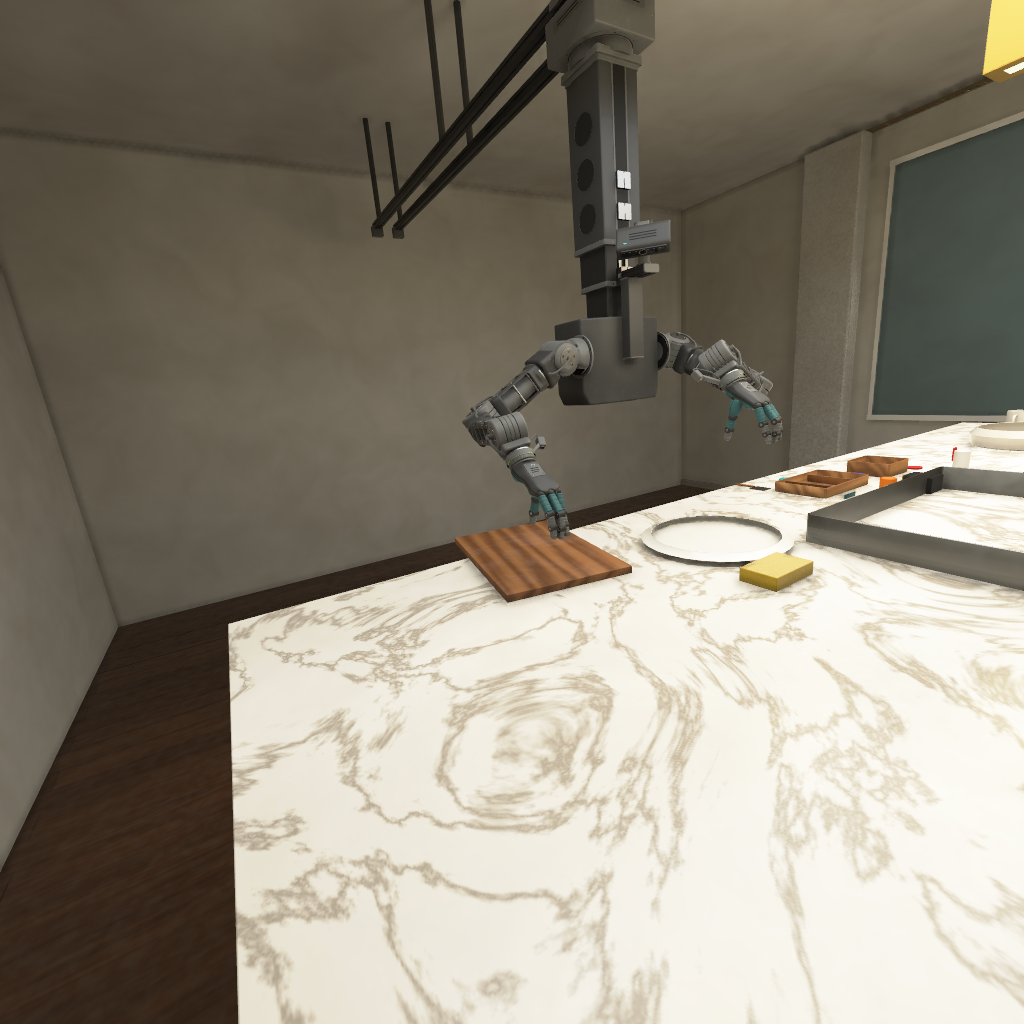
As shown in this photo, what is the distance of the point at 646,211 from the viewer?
5029mm

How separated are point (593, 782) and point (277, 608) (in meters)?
3.426

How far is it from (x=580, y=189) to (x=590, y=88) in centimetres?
24.2

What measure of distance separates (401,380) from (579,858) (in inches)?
158.00

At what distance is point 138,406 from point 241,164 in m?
1.765

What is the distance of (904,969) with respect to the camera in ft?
1.169

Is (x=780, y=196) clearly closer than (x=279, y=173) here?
No

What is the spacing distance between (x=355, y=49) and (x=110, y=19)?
3.244 feet

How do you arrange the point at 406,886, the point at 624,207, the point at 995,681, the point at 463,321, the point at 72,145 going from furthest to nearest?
1. the point at 463,321
2. the point at 72,145
3. the point at 624,207
4. the point at 995,681
5. the point at 406,886

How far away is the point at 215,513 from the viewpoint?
140.82 inches

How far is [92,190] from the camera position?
2.955 metres

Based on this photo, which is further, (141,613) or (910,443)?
(141,613)

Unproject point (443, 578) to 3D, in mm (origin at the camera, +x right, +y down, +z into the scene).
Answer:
(-164, 160, 1175)

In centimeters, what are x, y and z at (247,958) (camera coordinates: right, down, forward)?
(-21.8, 36.8, 40.3)

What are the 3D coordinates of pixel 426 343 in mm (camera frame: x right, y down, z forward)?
(-722, -1422, 4132)

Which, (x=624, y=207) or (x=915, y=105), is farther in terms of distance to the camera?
(x=915, y=105)

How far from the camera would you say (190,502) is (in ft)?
11.442

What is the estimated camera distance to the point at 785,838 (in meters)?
0.462

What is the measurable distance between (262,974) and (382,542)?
3.965 metres

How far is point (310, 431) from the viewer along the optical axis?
12.469ft

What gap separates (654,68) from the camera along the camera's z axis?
2724mm

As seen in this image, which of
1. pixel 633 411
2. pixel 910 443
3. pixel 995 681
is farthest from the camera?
pixel 633 411

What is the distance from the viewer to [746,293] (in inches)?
189.54
